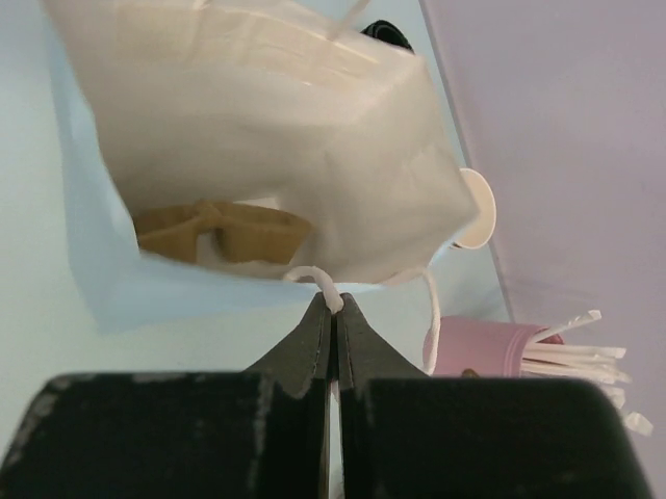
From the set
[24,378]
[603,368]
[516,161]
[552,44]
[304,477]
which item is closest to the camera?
[304,477]

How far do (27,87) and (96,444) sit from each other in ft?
1.471

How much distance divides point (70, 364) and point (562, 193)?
0.644 metres

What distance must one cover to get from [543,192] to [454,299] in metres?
0.211

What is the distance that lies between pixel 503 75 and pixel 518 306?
0.384 metres

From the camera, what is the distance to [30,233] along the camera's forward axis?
1.162 ft

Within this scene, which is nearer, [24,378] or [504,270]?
[24,378]

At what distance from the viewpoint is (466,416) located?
0.032 meters

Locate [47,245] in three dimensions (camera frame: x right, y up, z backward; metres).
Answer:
(-0.260, 0.006, -0.360)

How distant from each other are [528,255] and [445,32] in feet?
1.273

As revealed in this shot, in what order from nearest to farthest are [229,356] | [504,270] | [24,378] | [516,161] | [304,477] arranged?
1. [304,477]
2. [24,378]
3. [229,356]
4. [516,161]
5. [504,270]

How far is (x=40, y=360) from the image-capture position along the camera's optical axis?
352 mm

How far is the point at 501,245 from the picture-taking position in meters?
0.704

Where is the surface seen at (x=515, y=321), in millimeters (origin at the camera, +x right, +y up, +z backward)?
(318, -124, -724)

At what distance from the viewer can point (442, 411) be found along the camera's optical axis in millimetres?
32

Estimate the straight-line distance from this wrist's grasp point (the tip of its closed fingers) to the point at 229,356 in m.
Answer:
0.328

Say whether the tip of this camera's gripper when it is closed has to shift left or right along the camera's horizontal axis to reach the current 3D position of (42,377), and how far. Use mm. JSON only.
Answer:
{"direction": "left", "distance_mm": 257}

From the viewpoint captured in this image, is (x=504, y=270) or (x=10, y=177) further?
(x=504, y=270)

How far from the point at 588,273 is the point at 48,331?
26.62 inches

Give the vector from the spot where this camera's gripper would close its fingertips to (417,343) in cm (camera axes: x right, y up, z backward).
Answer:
(11.6, -11.5, -43.7)

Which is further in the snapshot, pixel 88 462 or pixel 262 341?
pixel 262 341

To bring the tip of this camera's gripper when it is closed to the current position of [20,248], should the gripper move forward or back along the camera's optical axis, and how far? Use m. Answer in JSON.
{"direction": "forward", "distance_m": 0.200}

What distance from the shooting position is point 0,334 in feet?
1.113

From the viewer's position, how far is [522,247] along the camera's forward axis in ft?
2.210

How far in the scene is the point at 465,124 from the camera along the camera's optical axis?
0.681 meters

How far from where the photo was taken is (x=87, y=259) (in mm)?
376

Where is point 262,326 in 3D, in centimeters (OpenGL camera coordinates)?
(-8.5, -8.5, -46.3)
